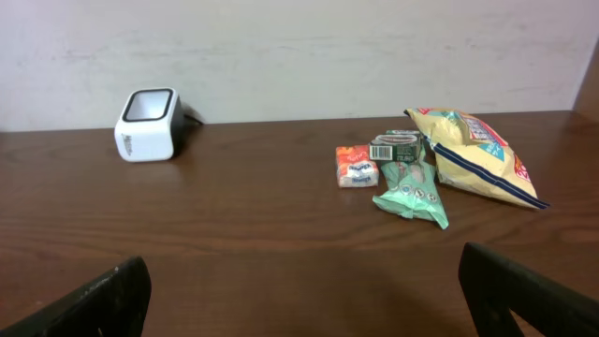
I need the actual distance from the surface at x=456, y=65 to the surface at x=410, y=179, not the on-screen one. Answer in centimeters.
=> 33.1
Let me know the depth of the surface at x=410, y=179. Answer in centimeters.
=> 35.8
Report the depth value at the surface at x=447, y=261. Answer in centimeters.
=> 30.2
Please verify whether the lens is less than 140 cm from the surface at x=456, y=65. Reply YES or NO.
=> YES
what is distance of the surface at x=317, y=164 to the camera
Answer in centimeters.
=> 47.1
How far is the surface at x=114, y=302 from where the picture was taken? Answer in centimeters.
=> 7.3
